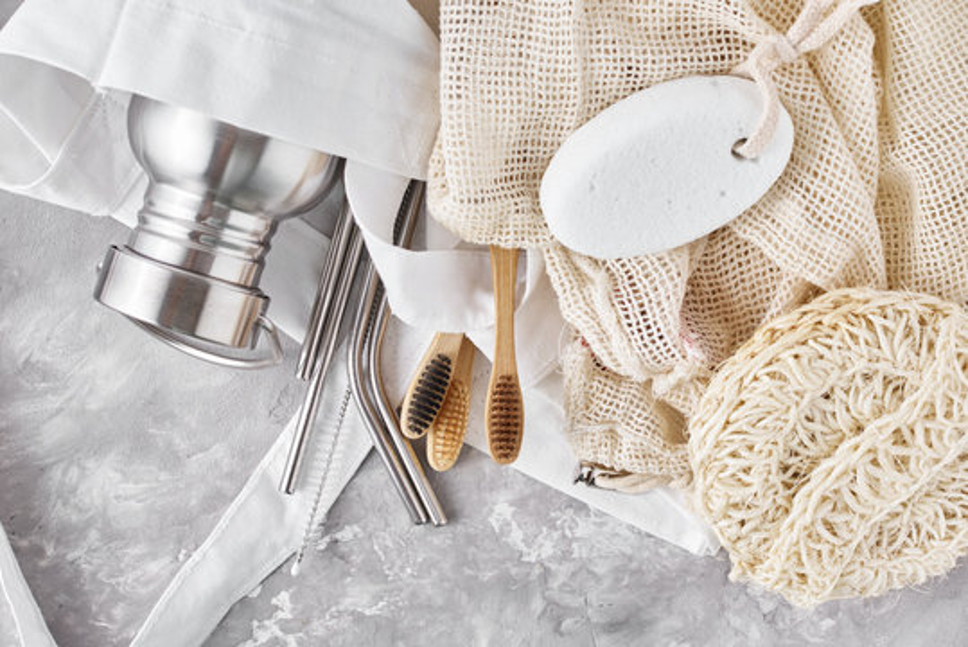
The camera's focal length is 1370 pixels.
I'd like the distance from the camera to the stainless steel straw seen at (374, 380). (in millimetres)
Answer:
516
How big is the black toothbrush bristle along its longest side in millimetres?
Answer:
31
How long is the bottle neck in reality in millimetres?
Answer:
43
